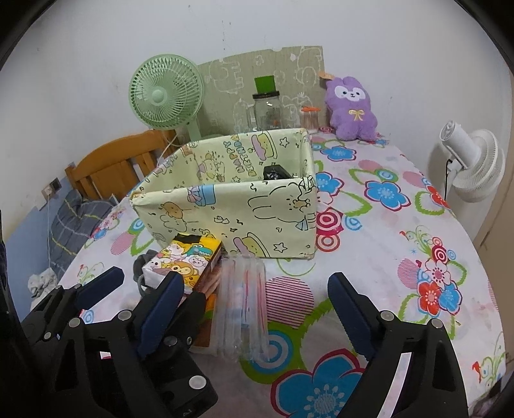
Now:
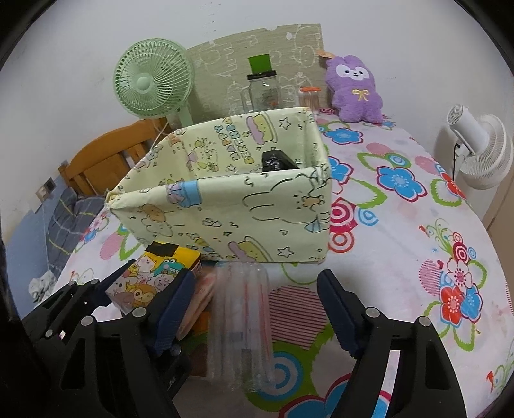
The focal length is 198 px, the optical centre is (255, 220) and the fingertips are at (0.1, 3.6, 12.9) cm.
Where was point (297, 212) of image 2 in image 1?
[289, 212]
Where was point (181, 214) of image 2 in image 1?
[197, 212]
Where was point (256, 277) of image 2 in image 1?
[256, 269]
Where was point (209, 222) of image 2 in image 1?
[219, 220]
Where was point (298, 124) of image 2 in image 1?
[296, 143]
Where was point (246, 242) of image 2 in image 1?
[248, 238]
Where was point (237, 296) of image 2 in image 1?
[239, 283]
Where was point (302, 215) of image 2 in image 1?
[293, 215]
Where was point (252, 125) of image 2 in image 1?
[256, 142]
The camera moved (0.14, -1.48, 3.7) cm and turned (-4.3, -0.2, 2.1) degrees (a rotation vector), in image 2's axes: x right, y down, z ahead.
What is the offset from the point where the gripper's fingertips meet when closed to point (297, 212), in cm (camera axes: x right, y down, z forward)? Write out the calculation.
In image 1: (289, 212)
Lens distortion: small
Without the rotation = (289, 212) rotated by (4.3, 0.2, -2.1) degrees = (289, 196)
Shift in y = 196 − 212 = -16 px
Pixels from centre = 196 − 220 = -24 px
Depth = (focal length × move down − pixels from centre × move ahead) ÷ shift = (198 × (-1.48) − (-24) × 3.7) ÷ (-16) = (-293.04 − (-88.8)) ÷ (-16) = -204.24 ÷ (-16) = 12.8 cm
Right of the camera = (x − centre x) × depth ÷ focal length = (297 − 255) × 12.8 ÷ 198 = 2.7 cm
Down from the camera = (y − centre y) × depth ÷ focal length = (212 − 220) × 12.8 ÷ 198 = -0.5 cm
From the fingertips = (right, down, depth) − fingertips = (2.7, -0.5, 12.8) − (0.1, 3.6, 12.9) = (2.6, -4.1, -0.1) cm
Between the fingers? no
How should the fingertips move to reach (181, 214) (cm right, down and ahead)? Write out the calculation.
In image 1: (197, 212)
Lens distortion: small
Without the rotation = (197, 212) rotated by (4.3, 0.2, -2.1) degrees = (197, 199)
Shift in x = 197 − 181 = 16 px
Pixels from centre = 197 − 255 = -58 px
Depth = (focal length × move right − pixels from centre × move ahead) ÷ shift = (198 × 0.14 − (-58) × 3.7) ÷ 16 = (27.72 − (-214.6)) ÷ 16 = 242.32 ÷ 16 = 15.1 cm
Right of the camera ≈ -5.9 cm
Down from the camera ≈ -0.4 cm
From the fingertips = (right, down, depth) − fingertips = (-5.9, -0.4, 15.1) − (0.1, 3.6, 12.9) = (-6.0, -4.0, 2.2) cm
Between the fingers? no
